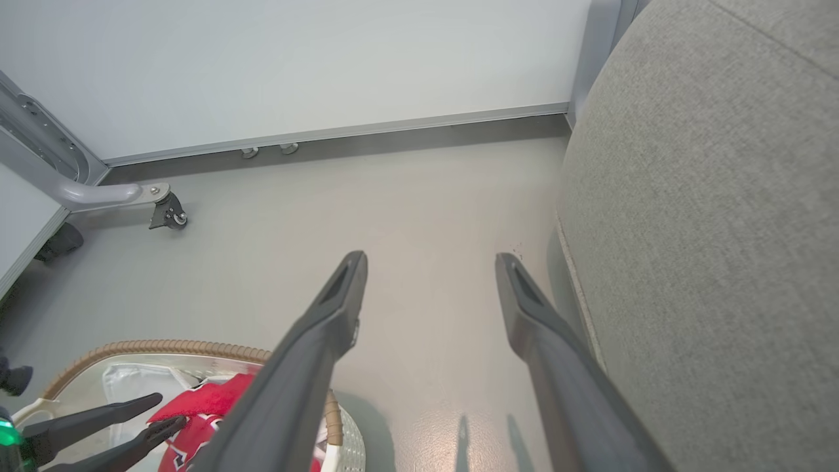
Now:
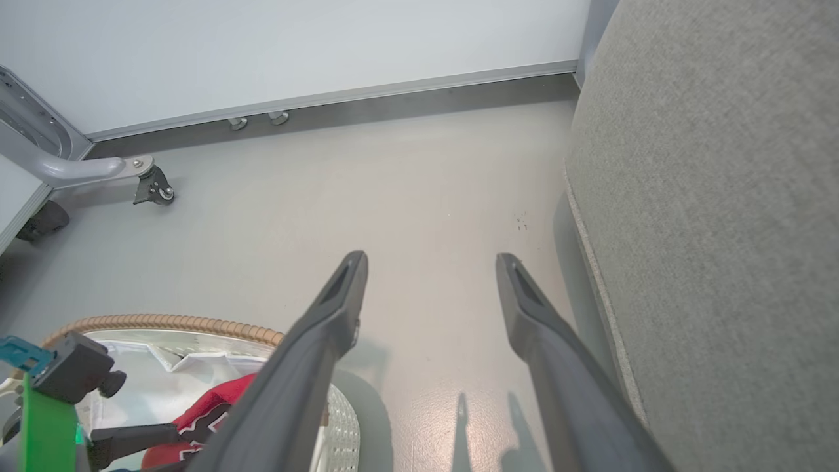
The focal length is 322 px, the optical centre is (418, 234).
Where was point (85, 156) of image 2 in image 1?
[101, 180]
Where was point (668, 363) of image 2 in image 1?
[642, 391]
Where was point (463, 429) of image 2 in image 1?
[464, 450]
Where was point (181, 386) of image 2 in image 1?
hidden
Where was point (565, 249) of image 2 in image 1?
[558, 279]
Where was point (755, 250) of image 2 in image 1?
[702, 300]
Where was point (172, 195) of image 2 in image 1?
[185, 220]
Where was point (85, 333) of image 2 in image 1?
[112, 356]
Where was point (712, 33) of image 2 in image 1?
[670, 117]
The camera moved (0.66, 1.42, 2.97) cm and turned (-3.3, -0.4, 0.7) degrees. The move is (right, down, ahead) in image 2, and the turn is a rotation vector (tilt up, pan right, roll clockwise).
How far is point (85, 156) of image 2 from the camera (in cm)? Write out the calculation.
Same point in image 1: (101, 180)
Lens distortion: too large to triangulate
Depth by eye ≈ 61.6 cm
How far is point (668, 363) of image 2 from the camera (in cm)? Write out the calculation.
Same point in image 1: (642, 391)
Lens distortion: small
Without the rotation = (642, 391) rotated by (3.3, 0.4, -0.7) degrees = (641, 367)
Parallax in x = 641 - 668 = -27 px
Pixels from centre = 641 - 418 = 223 px
Depth = (focal length × move right - pixels from centre × move ahead) / parallax = (322 × 0.66 - 223 × 2.97) / (-27) = (212.52 - 662.31) / (-27) = -449.79 / (-27) = 16.7 cm
